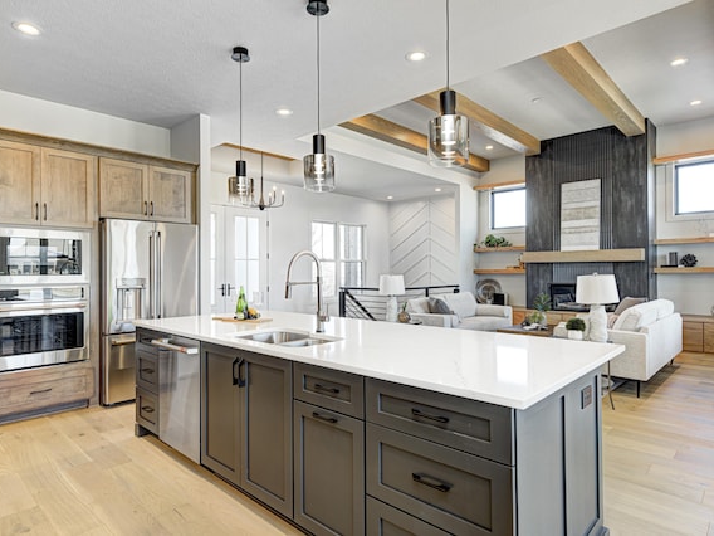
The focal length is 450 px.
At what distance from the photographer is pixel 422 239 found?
10.3 metres

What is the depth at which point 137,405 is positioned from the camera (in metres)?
3.29

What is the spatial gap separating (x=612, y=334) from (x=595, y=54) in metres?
2.88

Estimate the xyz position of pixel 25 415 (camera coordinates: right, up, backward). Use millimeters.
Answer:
(-2709, -1207, -3652)

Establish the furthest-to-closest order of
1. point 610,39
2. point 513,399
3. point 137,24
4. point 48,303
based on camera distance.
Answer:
point 610,39 → point 48,303 → point 137,24 → point 513,399

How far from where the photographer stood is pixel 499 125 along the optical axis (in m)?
6.49

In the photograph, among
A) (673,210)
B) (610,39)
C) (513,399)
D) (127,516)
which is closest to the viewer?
(513,399)

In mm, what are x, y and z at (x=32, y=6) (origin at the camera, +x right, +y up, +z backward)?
(-1903, 1527, -2616)

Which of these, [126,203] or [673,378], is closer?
[126,203]

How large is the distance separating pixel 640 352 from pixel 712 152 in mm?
4393

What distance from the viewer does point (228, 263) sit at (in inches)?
300

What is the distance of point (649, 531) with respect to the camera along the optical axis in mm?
2065

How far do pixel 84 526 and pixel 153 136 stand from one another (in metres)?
3.88

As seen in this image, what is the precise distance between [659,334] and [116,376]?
5.18 meters

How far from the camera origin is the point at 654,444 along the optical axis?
3.06 m

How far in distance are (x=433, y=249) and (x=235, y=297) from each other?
4.55 metres

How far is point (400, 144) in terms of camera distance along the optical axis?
21.9 feet

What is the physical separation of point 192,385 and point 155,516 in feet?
2.29

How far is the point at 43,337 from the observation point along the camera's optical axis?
3.67 m

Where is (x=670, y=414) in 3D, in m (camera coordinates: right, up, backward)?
(2.55, -1.19, -3.68)

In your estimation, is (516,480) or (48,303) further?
(48,303)

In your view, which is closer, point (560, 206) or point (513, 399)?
point (513, 399)

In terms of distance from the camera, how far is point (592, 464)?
6.26ft
